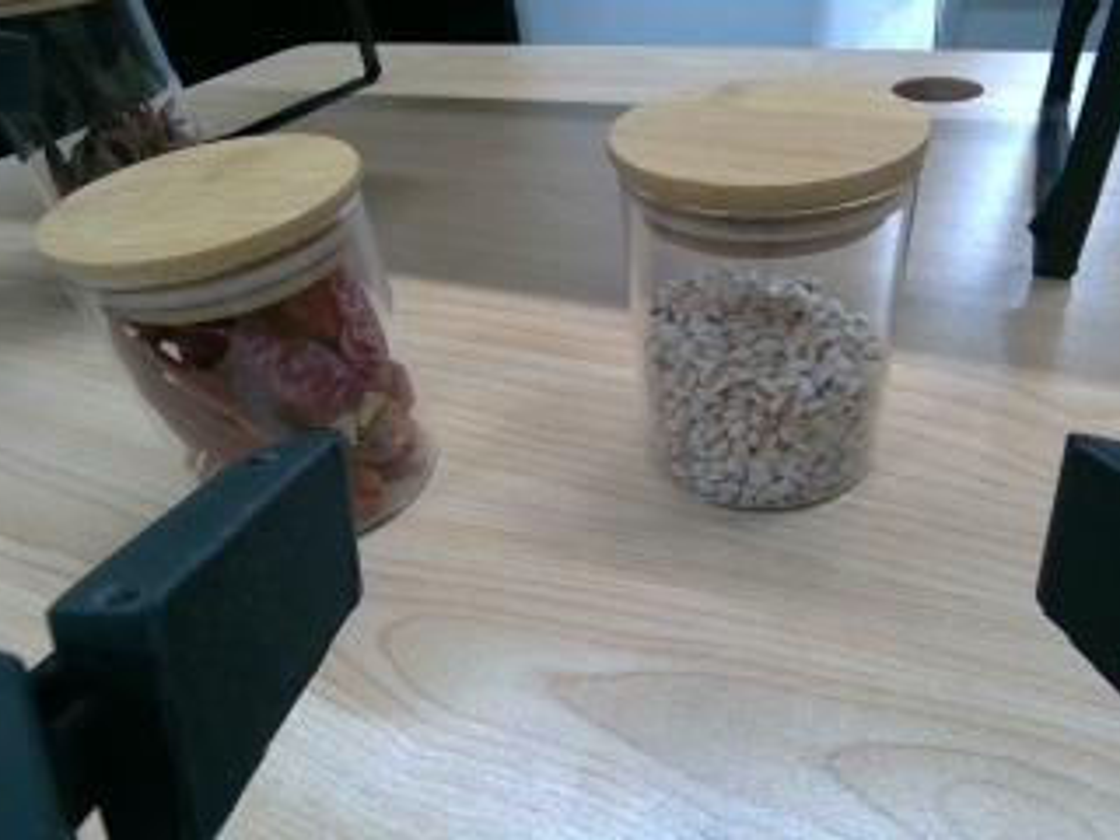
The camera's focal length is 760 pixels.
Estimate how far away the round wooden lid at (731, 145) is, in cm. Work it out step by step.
Physical size: about 6.6 cm
Edges: (610, 145), (925, 145)
Size in the image = 925 - 610 = 315 px
Depth = focal length * physical size / size in the image = 760 * 6.6 / 315 = 15.9 cm
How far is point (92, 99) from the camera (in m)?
0.286
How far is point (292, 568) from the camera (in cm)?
7.9
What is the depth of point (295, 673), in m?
0.079
